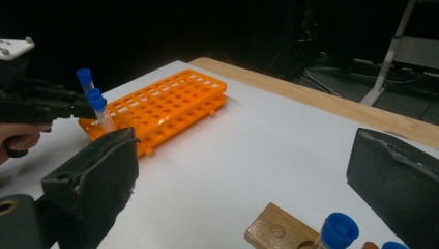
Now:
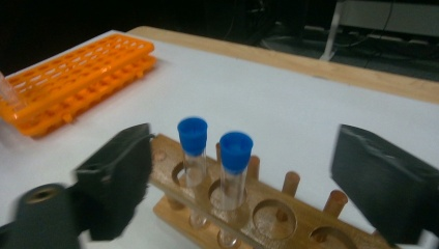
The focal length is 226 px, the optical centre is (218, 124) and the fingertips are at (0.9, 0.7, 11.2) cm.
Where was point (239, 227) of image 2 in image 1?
out of view
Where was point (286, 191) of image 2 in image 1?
out of view
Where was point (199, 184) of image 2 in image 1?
out of view
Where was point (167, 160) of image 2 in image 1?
[286, 238]
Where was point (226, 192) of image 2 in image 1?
out of view
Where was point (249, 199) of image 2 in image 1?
out of view
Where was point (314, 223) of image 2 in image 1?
out of view
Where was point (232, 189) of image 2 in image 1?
out of view
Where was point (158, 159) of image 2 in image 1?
[277, 235]
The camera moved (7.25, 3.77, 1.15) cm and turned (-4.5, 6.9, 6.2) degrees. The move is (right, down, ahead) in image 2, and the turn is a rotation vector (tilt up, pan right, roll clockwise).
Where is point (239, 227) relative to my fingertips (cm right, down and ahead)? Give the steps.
In image 1: out of view, so can't triangulate
Estimated depth: about 12.0 cm
Right of the camera = (x - centre x) * depth / focal length = (239 - 218) * 12.0 / 226 = 1.1 cm
Down from the camera = (y - centre y) * depth / focal length = (227 - 124) * 12.0 / 226 = 5.5 cm
From the fingertips = (right, down, depth) - fingertips = (1.1, 5.5, 12.0) - (0.9, 0.7, 11.2) = (0.2, 4.8, 0.8) cm
Would closing now pinch that exact spot? no
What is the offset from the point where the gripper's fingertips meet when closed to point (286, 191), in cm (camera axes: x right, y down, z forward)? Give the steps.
In image 1: out of view, so can't triangulate
Estimated depth: about 15.5 cm
Right of the camera = (x - centre x) * depth / focal length = (286 - 218) * 15.5 / 226 = 4.7 cm
Down from the camera = (y - centre y) * depth / focal length = (191 - 124) * 15.5 / 226 = 4.6 cm
From the fingertips = (right, down, depth) - fingertips = (4.7, 4.6, 15.5) - (0.9, 0.7, 11.2) = (3.8, 3.9, 4.3) cm
Would closing now pinch that exact spot? no
